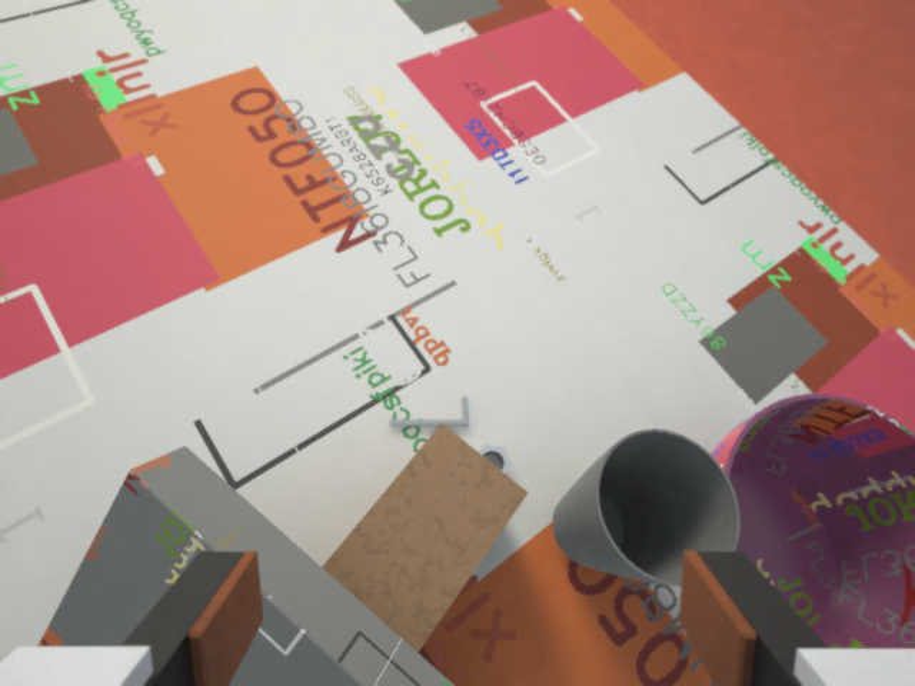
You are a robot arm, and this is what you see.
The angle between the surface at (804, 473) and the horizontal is 57°.
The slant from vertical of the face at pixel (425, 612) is 90°.
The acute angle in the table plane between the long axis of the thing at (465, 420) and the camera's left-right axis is 3°.
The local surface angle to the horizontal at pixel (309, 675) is 42°.
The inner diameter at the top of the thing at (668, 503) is 50mm.
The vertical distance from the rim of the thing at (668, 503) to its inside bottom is 72mm.
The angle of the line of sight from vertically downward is 26°.
